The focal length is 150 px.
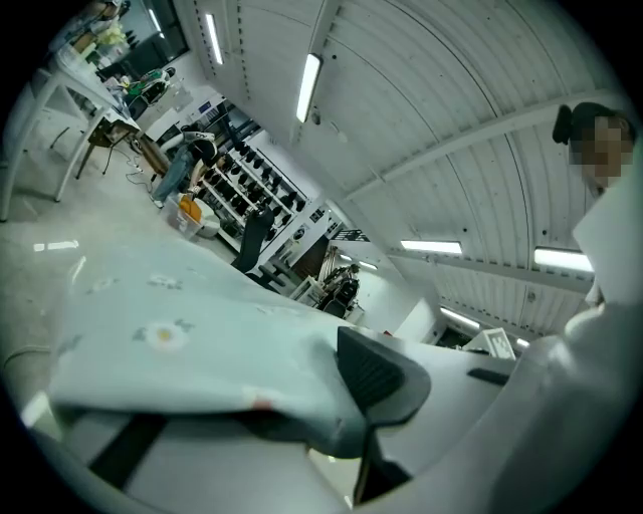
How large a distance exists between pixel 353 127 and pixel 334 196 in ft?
5.948

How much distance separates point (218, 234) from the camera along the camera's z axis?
2872 mm

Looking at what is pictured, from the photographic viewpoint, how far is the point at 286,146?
3438 mm

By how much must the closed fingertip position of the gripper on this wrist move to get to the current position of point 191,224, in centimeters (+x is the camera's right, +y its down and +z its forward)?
(-179.4, -47.5, 155.8)

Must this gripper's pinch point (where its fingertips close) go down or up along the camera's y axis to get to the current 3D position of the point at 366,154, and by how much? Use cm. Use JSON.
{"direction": "up", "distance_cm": 175.9}

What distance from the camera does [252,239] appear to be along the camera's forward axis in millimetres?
1247

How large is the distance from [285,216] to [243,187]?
41.69 inches

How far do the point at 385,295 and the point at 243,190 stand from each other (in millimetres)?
4914

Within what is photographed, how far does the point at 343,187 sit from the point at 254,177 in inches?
82.35

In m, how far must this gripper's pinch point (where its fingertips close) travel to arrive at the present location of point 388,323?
4.714

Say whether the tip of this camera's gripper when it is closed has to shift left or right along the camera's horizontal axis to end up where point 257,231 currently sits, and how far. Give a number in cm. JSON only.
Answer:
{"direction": "left", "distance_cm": 60.3}

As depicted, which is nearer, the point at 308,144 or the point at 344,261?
the point at 308,144

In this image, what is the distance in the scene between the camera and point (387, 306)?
4.358m

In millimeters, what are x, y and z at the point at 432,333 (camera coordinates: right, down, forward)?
(3697, 2653, 4101)

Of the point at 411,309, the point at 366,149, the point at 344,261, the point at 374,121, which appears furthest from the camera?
the point at 344,261

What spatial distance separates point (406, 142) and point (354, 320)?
15.919ft

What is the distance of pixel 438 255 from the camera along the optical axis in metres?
2.744

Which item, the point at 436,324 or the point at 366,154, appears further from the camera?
the point at 436,324

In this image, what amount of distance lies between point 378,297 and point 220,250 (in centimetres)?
467.1

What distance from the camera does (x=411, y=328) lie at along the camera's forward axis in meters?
3.789

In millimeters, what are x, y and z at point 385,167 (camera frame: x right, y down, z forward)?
(1025, -1442, 2169)

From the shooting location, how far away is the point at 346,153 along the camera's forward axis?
8.296 feet

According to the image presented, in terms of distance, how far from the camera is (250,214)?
112.6 centimetres

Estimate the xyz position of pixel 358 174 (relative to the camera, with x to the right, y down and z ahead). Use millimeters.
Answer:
(718, -1635, 2797)

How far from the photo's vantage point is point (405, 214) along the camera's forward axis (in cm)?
267.7

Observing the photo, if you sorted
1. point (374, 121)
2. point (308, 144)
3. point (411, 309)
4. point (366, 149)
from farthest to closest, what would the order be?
1. point (411, 309)
2. point (308, 144)
3. point (366, 149)
4. point (374, 121)

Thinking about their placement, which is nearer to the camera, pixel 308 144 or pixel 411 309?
pixel 308 144
